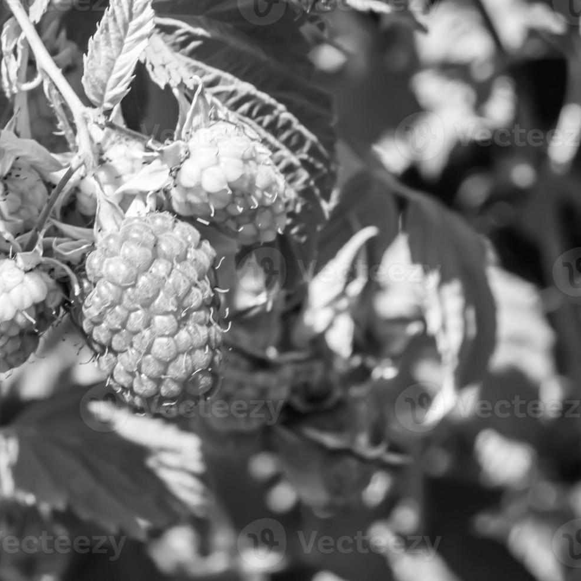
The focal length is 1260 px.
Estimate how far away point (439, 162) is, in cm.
26.5
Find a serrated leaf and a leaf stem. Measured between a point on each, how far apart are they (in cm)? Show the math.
Serrated leaf: pixel (264, 122), depth: about 16.5 cm
Leaf stem: pixel (53, 201), depth: about 14.5 cm
Difference in the image plane: about 2.9 cm
Depth difference = 16.5 - 14.5 = 2.0 cm
Total distance = sqrt(difference in the image plane^2 + depth difference^2) = sqrt(2.9^2 + 2.0^2) = 3.5 cm
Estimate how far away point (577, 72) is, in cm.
25.3
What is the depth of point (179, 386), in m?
0.139
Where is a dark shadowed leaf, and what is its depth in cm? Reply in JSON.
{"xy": [100, 462], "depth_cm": 21.2}
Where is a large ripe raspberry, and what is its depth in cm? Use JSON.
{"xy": [153, 310], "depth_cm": 14.0}
